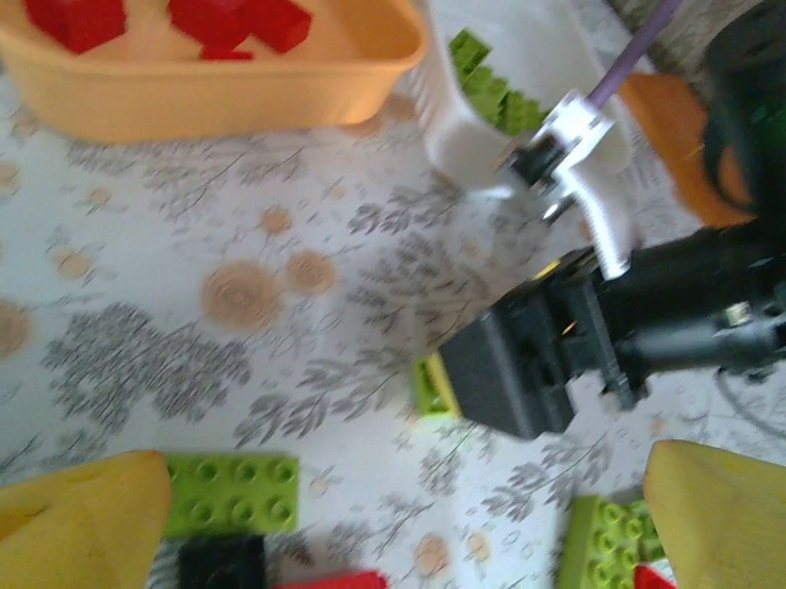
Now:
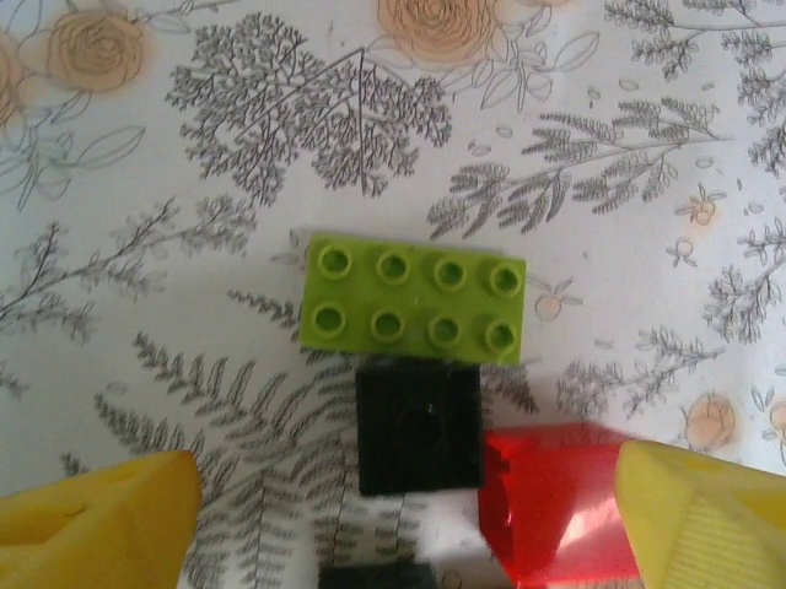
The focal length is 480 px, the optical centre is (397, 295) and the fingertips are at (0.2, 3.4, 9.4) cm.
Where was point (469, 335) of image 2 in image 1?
[261, 514]
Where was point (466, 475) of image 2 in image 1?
out of view
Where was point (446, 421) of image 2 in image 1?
[243, 578]
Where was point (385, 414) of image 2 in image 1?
[199, 578]
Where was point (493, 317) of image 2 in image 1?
[276, 499]
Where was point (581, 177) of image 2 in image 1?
[336, 398]
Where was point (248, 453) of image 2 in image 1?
out of view
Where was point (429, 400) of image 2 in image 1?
[231, 564]
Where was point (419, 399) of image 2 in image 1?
[224, 564]
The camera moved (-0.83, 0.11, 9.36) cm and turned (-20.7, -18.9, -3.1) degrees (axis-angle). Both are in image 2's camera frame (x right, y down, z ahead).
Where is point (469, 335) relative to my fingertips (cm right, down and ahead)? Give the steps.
In image 1: (261, 514)
Lens distortion: small
With the camera's turn undone = (261, 514) rotated by (20.7, 18.9, 3.1) degrees = (423, 319)
Shift in x = 423 - 469 = -46 px
Pixels from centre = 423 - 397 = 26 px
Depth = (focal length * move right - pixels from centre * move ahead) / shift = (480 * (-0.83) - 26 * 9.36) / (-46) = (-398.4 - 243.36) / (-46) = -641.76 / (-46) = 14.0 cm
Right of the camera = (x - centre x) * depth / focal length = (469 - 397) * 14.0 / 480 = 2.1 cm
Down from the camera = (y - centre y) * depth / focal length = (335 - 295) * 14.0 / 480 = 1.2 cm
From the fingertips = (right, down, depth) - fingertips = (2.1, 1.2, 14.0) - (0.2, 3.4, 9.4) = (1.9, -2.2, 4.6) cm
Would closing now pinch that exact spot? no
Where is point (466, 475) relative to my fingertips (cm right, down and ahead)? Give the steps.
In image 1: out of view, so can't triangulate
Estimated depth ≈ 11.9 cm
Right of the camera = (x - centre x) * depth / focal length = (466 - 397) * 11.9 / 480 = 1.7 cm
Down from the camera = (y - centre y) * depth / focal length = (475 - 295) * 11.9 / 480 = 4.5 cm
From the fingertips = (right, down, depth) - fingertips = (1.7, 4.5, 11.9) - (0.2, 3.4, 9.4) = (1.5, 1.1, 2.5) cm
Would closing now pinch that exact spot? no
